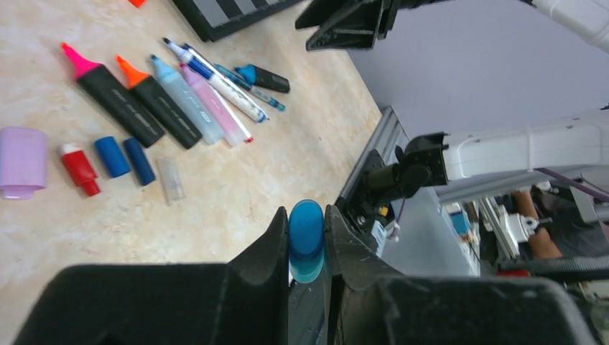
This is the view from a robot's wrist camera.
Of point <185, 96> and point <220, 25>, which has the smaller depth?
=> point <185, 96>
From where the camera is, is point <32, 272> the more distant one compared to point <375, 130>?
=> no
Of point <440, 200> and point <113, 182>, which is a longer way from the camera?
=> point <440, 200>
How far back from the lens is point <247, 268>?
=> 7.9 cm
